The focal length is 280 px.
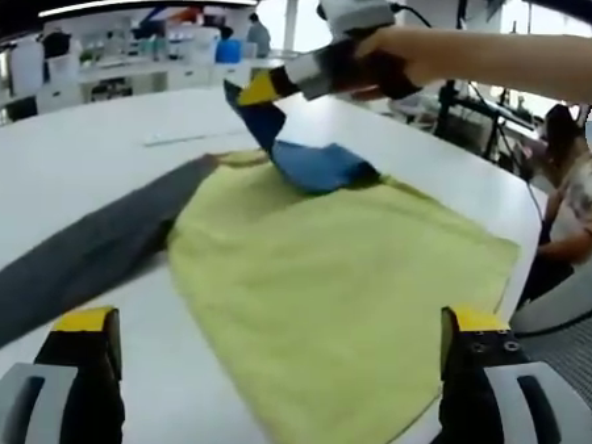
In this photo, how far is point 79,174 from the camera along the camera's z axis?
343 millimetres

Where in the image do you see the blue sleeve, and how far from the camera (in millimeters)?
(315,162), 439 millimeters

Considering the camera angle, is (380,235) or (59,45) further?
(59,45)

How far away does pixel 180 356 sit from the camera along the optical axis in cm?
16.6

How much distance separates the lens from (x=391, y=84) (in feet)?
0.789

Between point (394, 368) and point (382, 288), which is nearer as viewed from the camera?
point (394, 368)

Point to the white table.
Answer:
(17, 180)

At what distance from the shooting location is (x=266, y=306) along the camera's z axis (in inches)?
8.36

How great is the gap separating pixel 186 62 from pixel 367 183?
2449 mm

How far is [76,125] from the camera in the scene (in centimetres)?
54.4

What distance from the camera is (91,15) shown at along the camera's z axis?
3.568m

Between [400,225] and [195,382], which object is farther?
[400,225]

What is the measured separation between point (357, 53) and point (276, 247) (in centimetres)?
20.0

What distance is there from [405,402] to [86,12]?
732.9cm

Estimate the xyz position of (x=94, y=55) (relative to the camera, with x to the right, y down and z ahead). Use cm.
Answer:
(-367.9, -294.8, 341.0)

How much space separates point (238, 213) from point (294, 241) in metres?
0.072

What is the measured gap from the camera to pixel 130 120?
58.1 cm

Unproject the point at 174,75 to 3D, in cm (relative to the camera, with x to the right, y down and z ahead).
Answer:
(-101.5, -121.3, 194.3)

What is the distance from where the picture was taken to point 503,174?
0.558 metres
